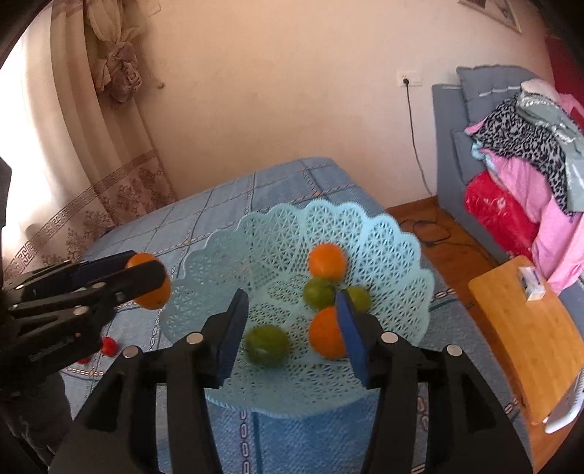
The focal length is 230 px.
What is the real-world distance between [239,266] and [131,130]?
1.232 m

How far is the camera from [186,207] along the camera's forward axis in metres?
0.546

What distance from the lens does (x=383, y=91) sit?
39.62 inches

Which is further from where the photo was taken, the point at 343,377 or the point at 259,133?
the point at 259,133

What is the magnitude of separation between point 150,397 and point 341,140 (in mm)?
1307

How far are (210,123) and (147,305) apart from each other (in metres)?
1.184

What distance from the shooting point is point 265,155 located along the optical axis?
1.181 m

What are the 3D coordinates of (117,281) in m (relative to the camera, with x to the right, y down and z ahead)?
(-0.097, 0.024, 0.096)

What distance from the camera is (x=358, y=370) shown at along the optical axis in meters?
0.072

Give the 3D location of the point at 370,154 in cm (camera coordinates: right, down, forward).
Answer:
(46.4, -49.1, 122.1)

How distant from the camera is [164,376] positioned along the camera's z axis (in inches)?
2.33

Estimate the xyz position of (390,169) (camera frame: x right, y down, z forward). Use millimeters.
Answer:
(623, -426, 1279)

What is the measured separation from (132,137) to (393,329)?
4.543 feet

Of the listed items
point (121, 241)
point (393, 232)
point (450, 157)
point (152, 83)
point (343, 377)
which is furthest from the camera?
point (450, 157)

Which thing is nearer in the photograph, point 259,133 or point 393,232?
point 393,232

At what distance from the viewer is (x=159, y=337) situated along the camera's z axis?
0.219 metres

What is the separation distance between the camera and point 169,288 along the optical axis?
139 millimetres

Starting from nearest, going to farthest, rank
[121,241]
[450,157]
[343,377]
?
[343,377]
[121,241]
[450,157]

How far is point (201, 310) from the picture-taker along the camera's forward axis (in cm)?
18.2

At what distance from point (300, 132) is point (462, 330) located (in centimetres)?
118.6

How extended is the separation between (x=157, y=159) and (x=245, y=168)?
53.0cm

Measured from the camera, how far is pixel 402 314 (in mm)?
139

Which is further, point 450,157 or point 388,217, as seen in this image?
point 450,157
